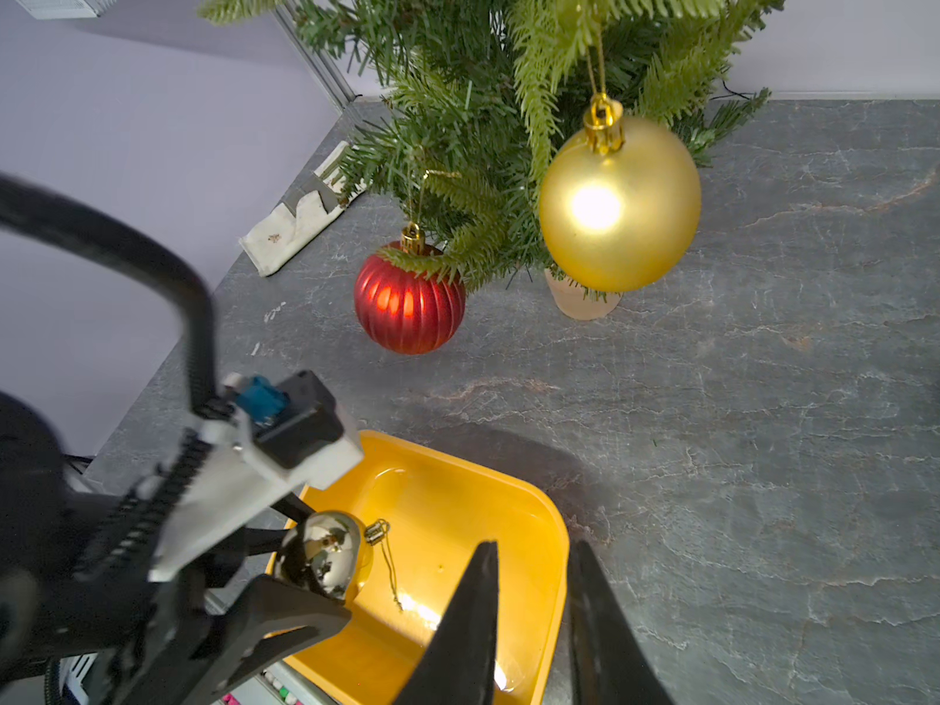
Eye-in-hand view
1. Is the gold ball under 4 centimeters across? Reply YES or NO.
NO
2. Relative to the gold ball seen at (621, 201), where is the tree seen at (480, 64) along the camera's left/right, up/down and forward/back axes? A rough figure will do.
left by 5 centimeters, up by 9 centimeters, forward by 7 centimeters
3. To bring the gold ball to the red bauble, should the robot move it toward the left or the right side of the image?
left
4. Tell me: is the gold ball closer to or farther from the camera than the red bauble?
closer
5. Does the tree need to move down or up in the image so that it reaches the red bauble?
down
